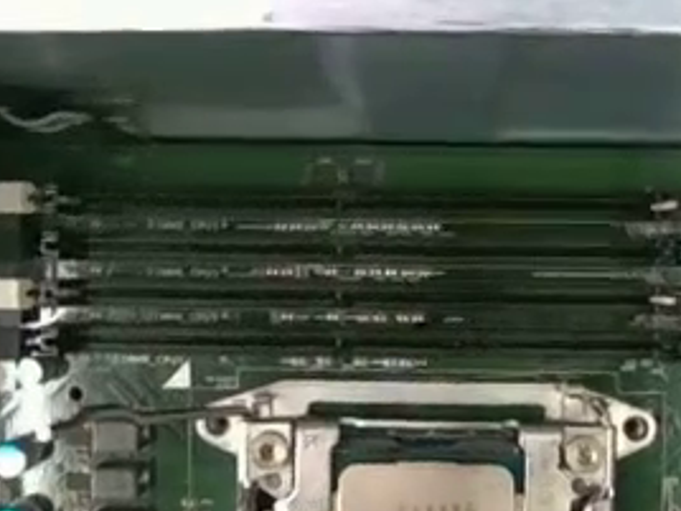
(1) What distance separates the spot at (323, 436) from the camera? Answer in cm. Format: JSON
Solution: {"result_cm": 21.9}
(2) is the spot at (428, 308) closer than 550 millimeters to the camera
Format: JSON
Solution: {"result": true}
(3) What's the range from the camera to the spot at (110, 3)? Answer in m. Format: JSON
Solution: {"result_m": 0.079}
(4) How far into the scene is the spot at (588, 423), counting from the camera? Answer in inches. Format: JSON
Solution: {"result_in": 8.7}
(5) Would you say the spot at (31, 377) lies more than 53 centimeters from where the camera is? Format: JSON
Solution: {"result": false}
